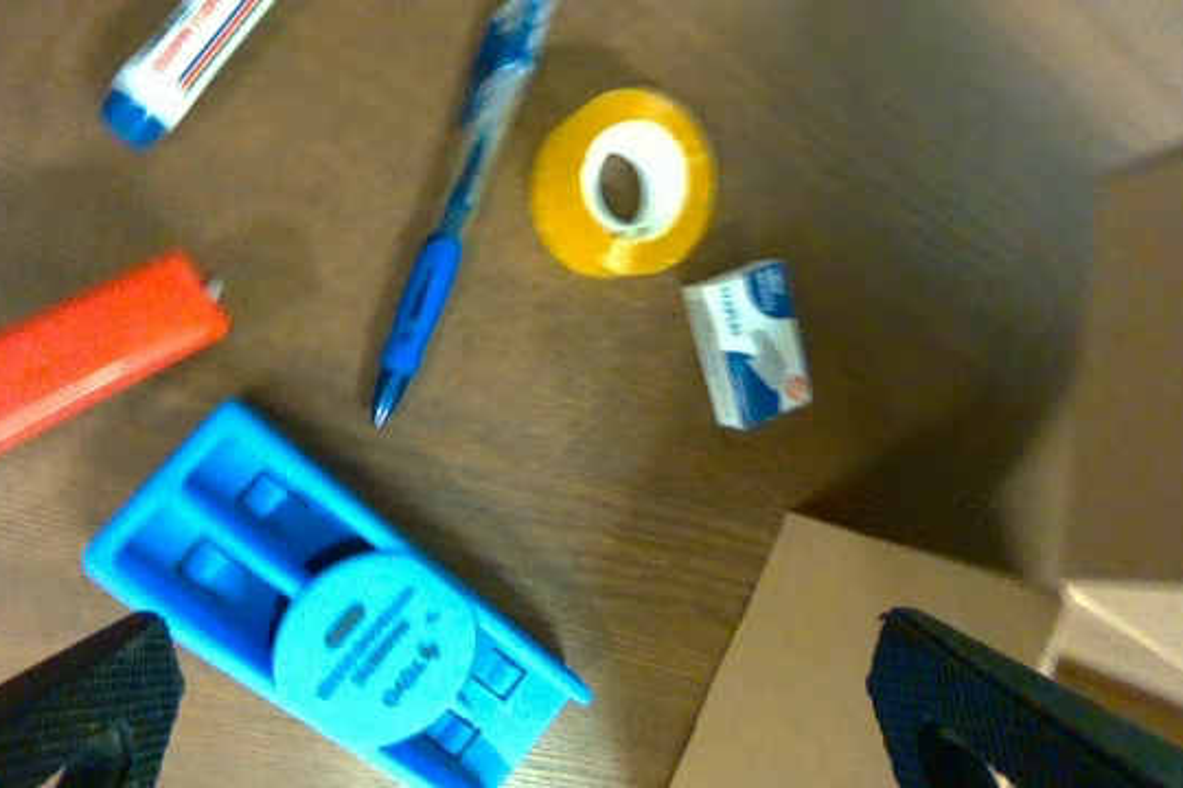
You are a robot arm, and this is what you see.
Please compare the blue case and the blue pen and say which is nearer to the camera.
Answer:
The blue case
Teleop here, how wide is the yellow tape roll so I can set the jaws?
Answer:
5.8 cm
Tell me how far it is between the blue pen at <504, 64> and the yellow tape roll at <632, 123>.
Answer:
4.1 cm
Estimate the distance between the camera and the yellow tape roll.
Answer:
21.2 cm
